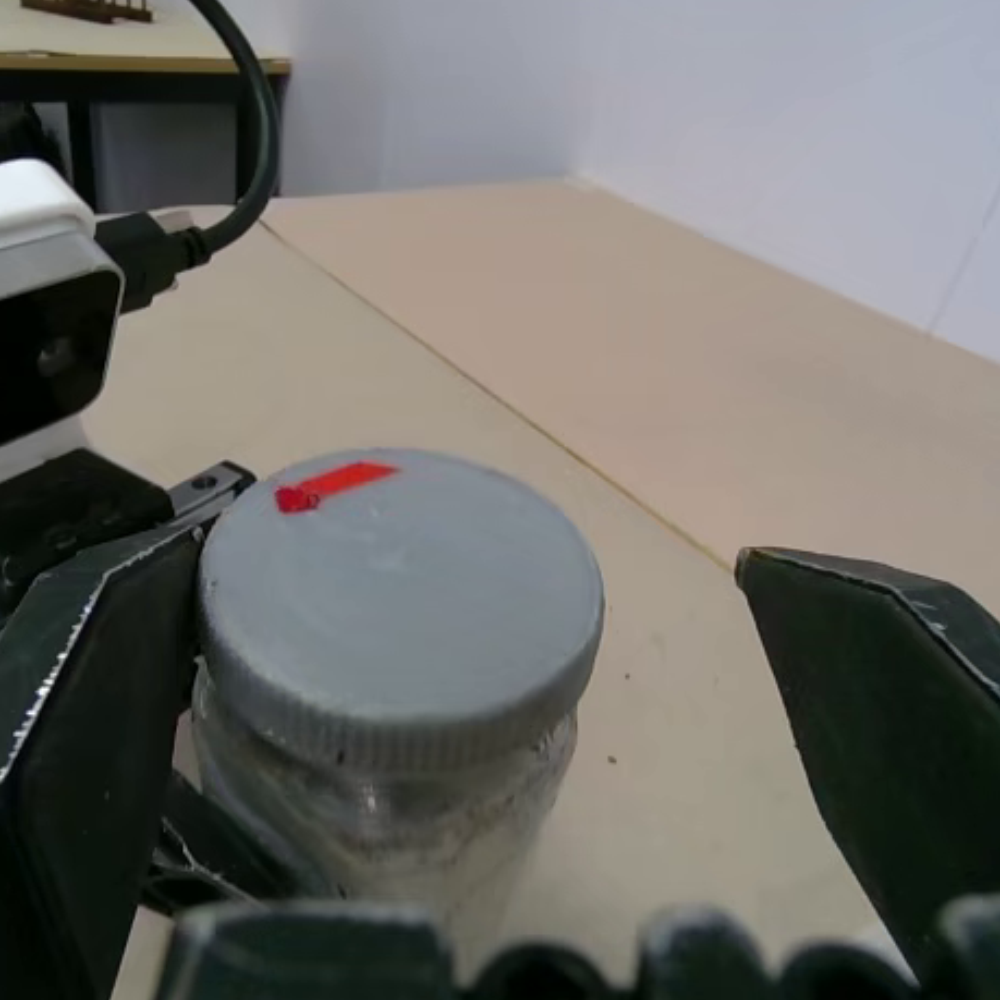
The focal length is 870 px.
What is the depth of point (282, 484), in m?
0.110
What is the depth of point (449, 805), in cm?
9.8
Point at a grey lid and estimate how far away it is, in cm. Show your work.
Location: (408, 624)
Opposite edges: (201, 610), (602, 610)
Size in the image = 602 - 201 = 401 px
Actual size ≈ 4.3 cm
Distance = focal length · actual size / size in the image = 870 · 4.3 / 401 = 9.3 cm
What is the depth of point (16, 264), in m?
0.136
